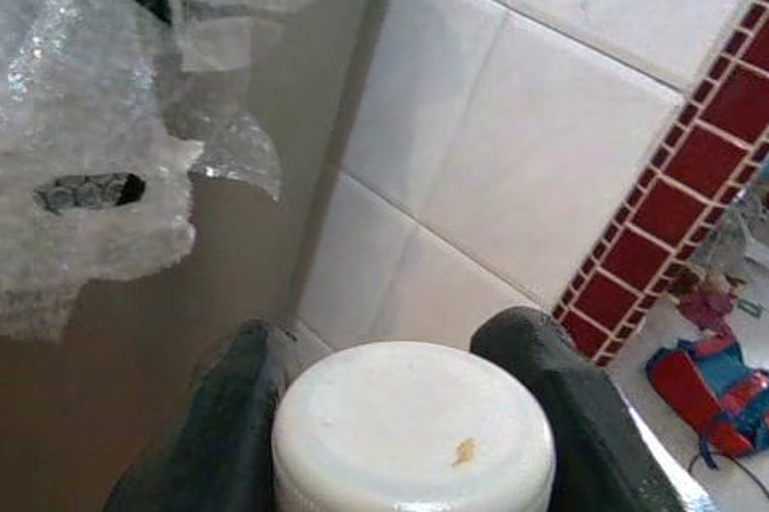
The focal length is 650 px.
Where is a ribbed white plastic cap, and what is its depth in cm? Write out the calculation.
Location: (412, 448)
Endpoints: (276, 482), (551, 482)
Size in the image = 551 - 276 = 275 px
True size ≈ 2.6 cm
Distance = focal length · true size / size in the image = 650 · 2.6 / 275 = 6.1 cm
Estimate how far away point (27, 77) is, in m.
0.250
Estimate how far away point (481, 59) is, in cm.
58.1
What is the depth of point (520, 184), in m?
0.597
